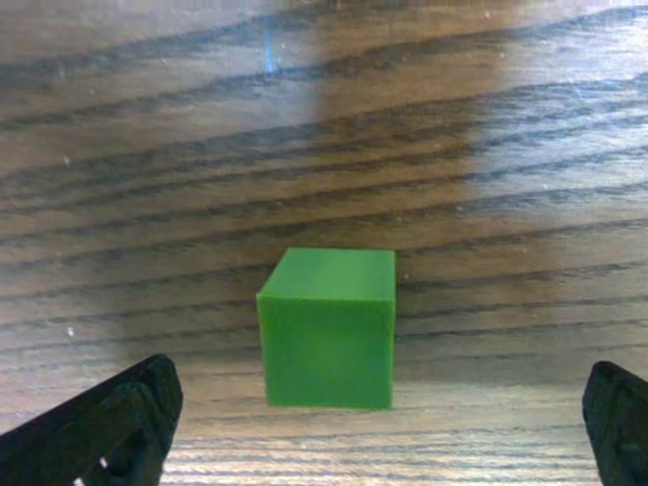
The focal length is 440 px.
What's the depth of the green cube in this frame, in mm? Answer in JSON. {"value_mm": 84}
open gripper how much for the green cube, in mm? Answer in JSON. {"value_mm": 26}
